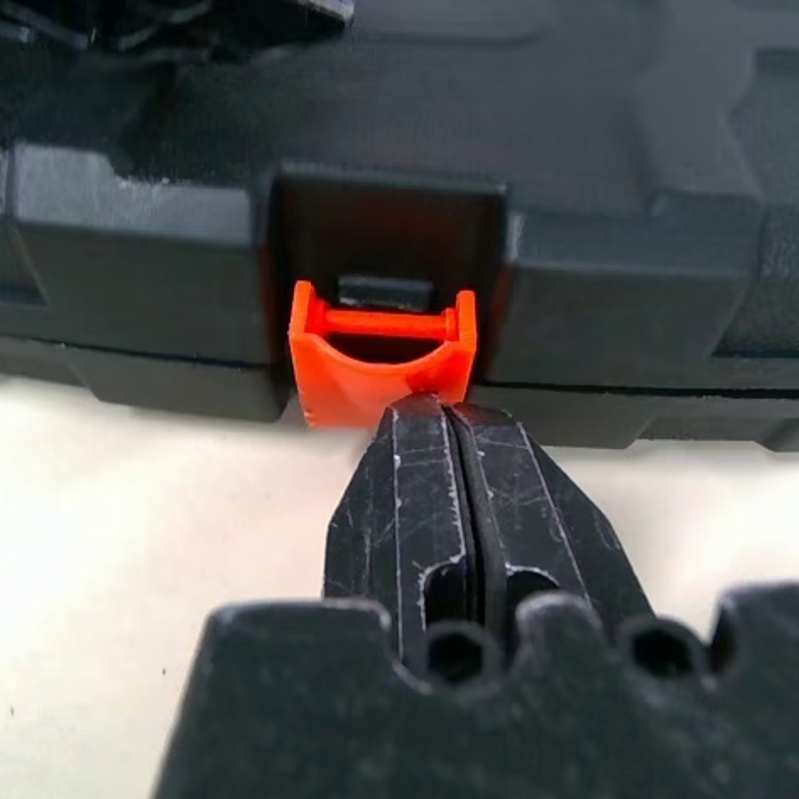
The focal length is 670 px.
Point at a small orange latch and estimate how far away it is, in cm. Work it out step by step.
Pixel: (343, 389)
Endpoints: (291, 352), (471, 363)
Apparent size = √((471 - 291)² + (363 - 352)²) = 180 px
True size ≈ 2.7 cm
Distance from the camera = focal length × true size / apparent size = 670 × 2.7 / 180 = 10.1 cm
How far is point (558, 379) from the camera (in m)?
0.111
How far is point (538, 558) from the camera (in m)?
0.062
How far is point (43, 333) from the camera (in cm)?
11.2
